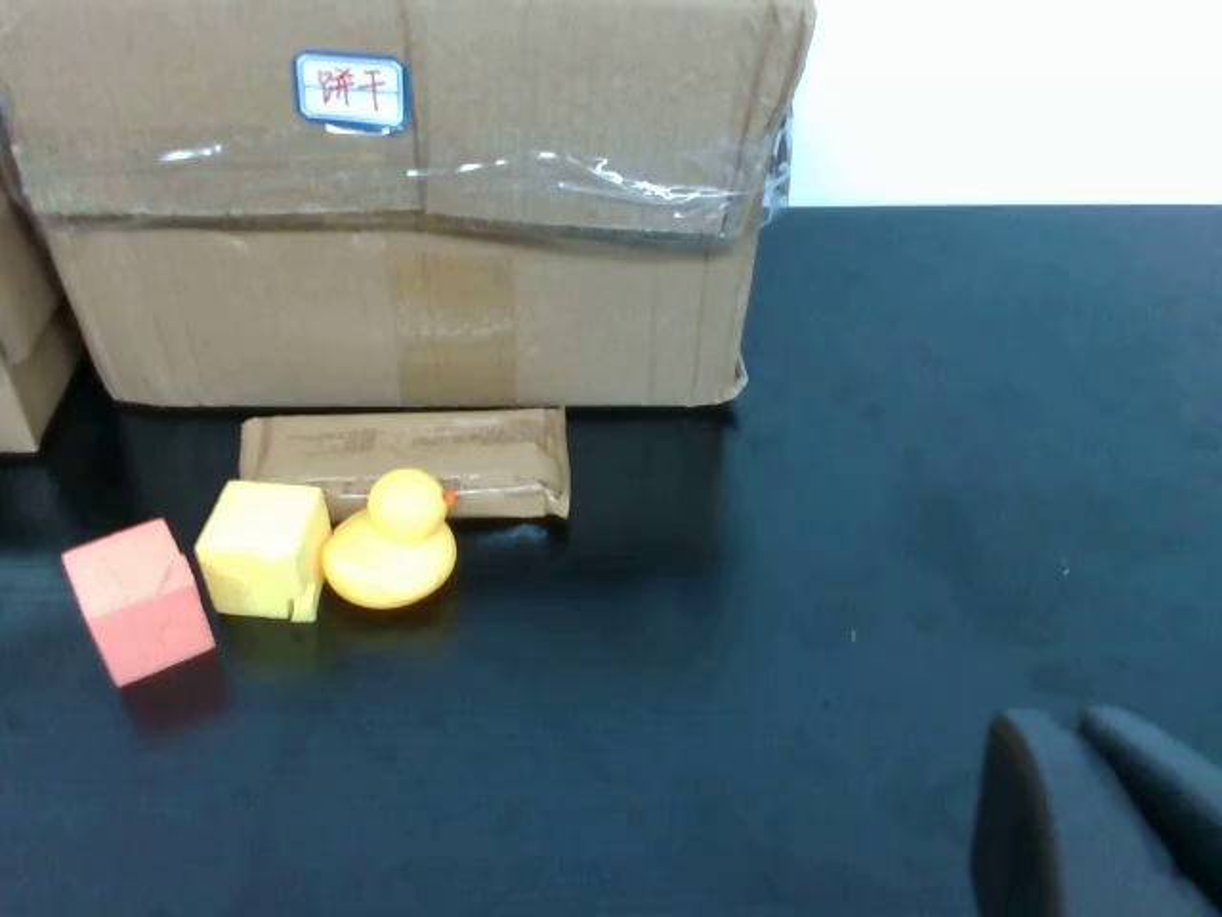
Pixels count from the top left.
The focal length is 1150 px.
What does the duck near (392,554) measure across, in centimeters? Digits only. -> 5.5
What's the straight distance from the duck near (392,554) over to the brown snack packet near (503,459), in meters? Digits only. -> 0.064
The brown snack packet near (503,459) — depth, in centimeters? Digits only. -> 46.7
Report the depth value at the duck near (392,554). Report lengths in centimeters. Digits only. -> 43.0
